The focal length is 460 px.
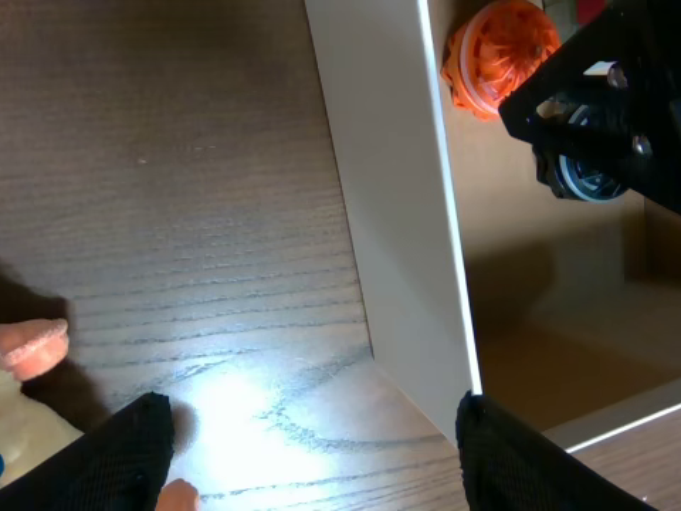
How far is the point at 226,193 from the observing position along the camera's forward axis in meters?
0.210

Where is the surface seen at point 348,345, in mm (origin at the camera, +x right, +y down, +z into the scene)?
(4, 47, 241)

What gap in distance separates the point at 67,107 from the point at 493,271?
8.82 inches

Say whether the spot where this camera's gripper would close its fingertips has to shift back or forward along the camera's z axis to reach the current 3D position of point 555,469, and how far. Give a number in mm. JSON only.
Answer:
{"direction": "back", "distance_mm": 29}

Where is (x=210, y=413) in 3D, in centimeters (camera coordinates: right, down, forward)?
(-6.4, 7.8, 22.4)

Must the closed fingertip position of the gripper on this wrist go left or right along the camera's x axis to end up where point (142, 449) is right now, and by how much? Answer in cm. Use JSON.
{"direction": "left", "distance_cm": 2.8}

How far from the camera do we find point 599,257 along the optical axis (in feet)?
0.927

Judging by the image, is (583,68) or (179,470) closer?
(583,68)

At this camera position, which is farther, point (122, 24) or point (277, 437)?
point (277, 437)

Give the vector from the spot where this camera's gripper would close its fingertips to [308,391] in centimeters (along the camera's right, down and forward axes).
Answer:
(-1.0, 3.6, 14.3)

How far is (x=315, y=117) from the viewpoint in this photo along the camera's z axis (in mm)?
217

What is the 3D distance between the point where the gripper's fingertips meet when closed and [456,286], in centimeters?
6.8

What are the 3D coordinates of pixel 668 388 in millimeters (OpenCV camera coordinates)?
(131, 53, 192)

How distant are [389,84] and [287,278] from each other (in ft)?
0.357

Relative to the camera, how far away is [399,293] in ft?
0.615

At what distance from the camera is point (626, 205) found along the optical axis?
0.282 m

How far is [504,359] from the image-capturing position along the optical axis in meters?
0.235

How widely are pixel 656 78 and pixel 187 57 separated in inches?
6.65

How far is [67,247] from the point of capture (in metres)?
0.192

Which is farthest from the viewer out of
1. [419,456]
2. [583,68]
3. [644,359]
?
[419,456]

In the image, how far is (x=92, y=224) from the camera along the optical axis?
0.194 metres

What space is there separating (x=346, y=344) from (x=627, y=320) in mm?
149

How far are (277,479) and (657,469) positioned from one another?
26.7 centimetres

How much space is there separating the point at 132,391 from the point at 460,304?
158 millimetres

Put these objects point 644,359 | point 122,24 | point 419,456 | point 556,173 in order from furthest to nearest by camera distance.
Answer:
point 419,456
point 556,173
point 644,359
point 122,24

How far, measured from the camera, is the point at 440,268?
0.149 meters

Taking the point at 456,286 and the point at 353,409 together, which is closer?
the point at 456,286
